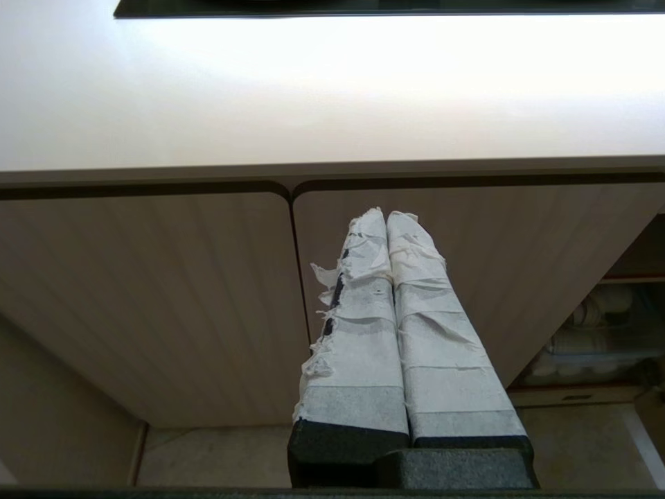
measured depth of the spot at pixel column 119, row 57 (metres)	0.558
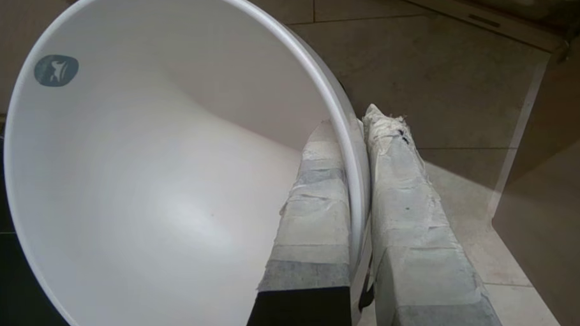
measured depth of the spot at pixel column 381, row 95 (metres)	1.047
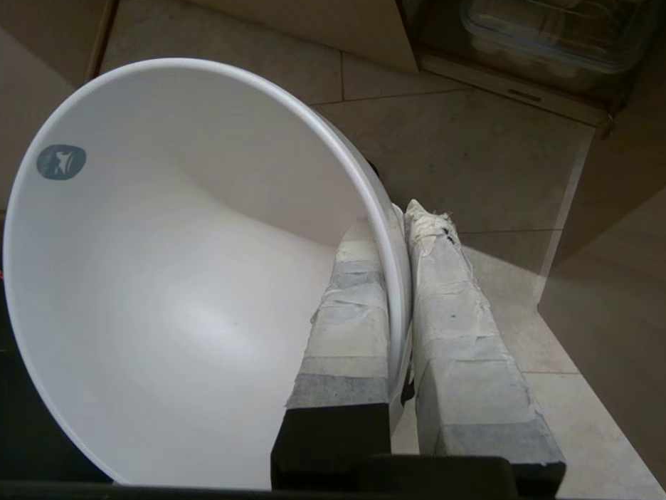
measured depth of the spot at pixel column 156, row 38 (metres)	1.288
